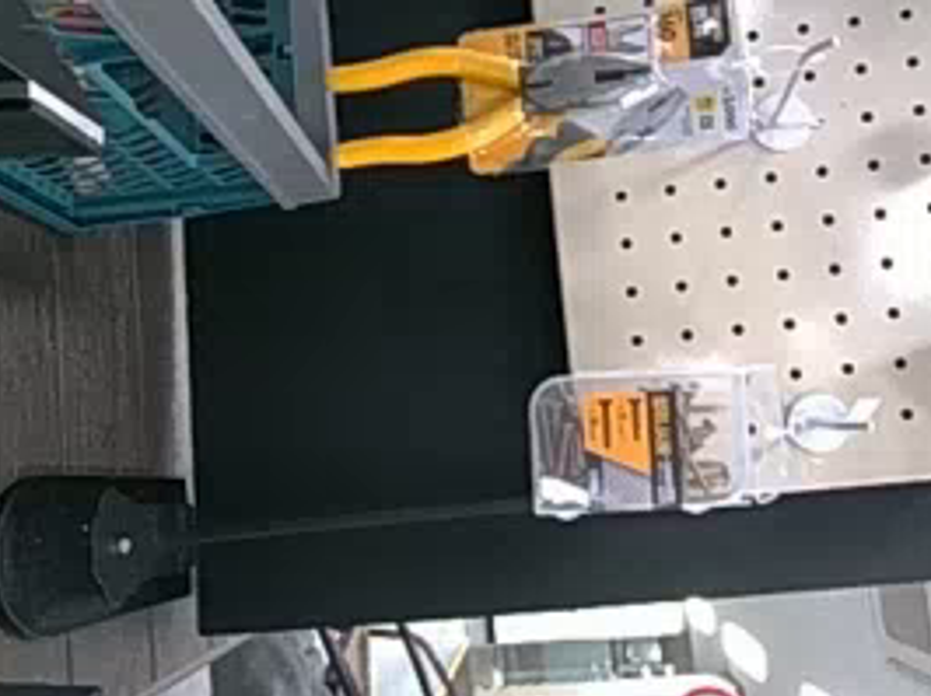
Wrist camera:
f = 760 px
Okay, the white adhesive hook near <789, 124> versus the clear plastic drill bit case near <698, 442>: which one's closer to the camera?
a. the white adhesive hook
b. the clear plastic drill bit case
b.
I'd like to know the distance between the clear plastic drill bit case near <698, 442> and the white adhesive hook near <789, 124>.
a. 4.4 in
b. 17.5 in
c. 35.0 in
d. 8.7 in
d.
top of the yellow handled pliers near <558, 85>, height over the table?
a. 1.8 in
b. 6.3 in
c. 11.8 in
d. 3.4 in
c.
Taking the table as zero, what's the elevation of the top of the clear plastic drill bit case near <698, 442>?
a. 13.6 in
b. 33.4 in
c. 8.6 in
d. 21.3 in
a.
